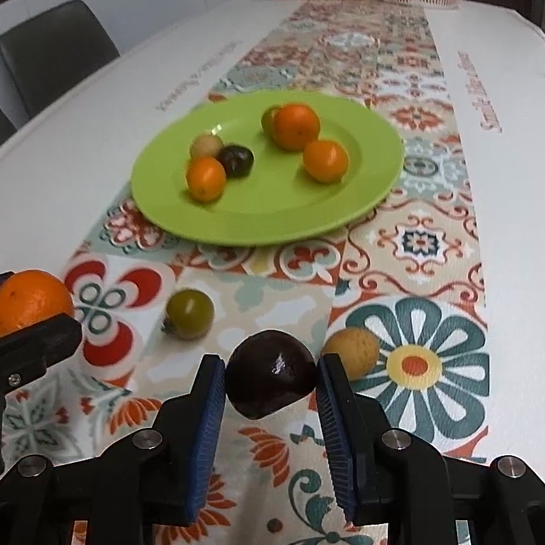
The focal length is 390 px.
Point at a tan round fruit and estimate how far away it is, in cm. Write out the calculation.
Location: (354, 346)
Edges: (335, 333), (373, 368)
Size in the image = sqrt((373 - 335)^2 + (368 - 333)^2) = 52 px
Actual size: about 2.5 cm
Distance from the camera = focal length * actual size / size in the image = 390 * 2.5 / 52 = 18.8 cm
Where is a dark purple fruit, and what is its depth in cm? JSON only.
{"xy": [270, 372], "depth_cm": 10.7}
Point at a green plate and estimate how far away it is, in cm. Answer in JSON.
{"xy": [277, 205], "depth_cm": 27.8}
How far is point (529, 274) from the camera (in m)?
0.216
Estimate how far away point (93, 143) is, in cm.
40.3
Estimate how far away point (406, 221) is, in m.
0.260
